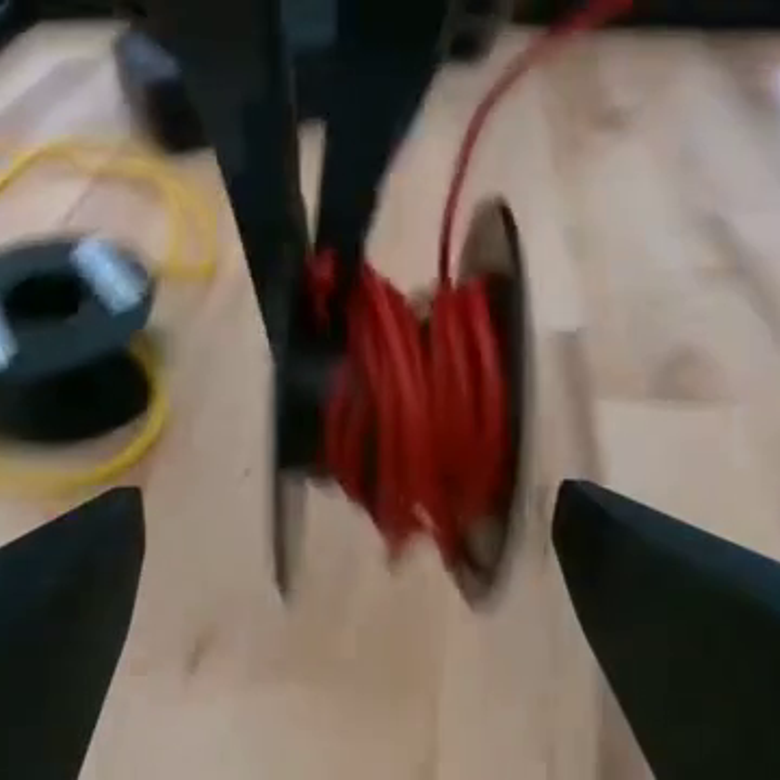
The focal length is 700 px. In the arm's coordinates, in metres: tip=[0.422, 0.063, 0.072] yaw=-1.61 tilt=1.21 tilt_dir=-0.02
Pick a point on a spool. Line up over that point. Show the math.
Spool: pixel (427, 412)
Going straight down, the gripper lands at: (356, 519)
Error right in the image ≈ 0.012 m
Error up in the image ≈ 0.007 m
Image right, in the arm's axes = (cos(yaw), sin(yaw)) = (cos(-1.61), sin(-1.61)) = (-0.039, -0.999)
Image up, in the arm's axes = (-sin(yaw), cos(yaw)) = (0.999, -0.039)
Move = error right * image right + error up * image up = 0.012 * (-0.039, -0.999) + 0.007 * (0.999, -0.039) = (0.007, -0.012) m
New position = tip + move = (0.422, 0.063) + (0.007, -0.012) = (0.429, 0.051) m
Length of the move = sqrt(0.007^2 + (-0.012)^2) = 0.014 m
Lined up before the move (within 0.02 m)? 0.014 < 0.02, so yes
